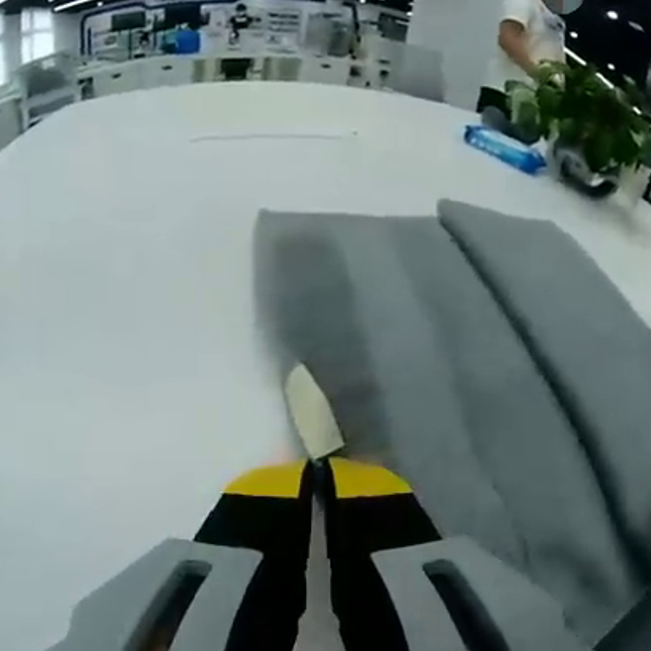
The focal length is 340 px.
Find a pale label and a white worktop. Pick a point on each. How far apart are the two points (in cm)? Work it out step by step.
Pale label: at (315, 414), depth: about 13.9 cm
White worktop: at (58, 297), depth: about 17.8 cm
Difference in the image plane: about 17.7 cm
Depth difference = 17.8 - 13.9 = 3.9 cm
Total distance = sqrt(difference in the image plane^2 + depth difference^2) = sqrt(17.7^2 + 3.9^2) = 18.1 cm
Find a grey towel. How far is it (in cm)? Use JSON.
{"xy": [489, 353], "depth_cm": 18.4}
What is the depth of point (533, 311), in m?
0.196
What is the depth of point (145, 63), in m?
1.700
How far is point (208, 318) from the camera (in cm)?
18.1
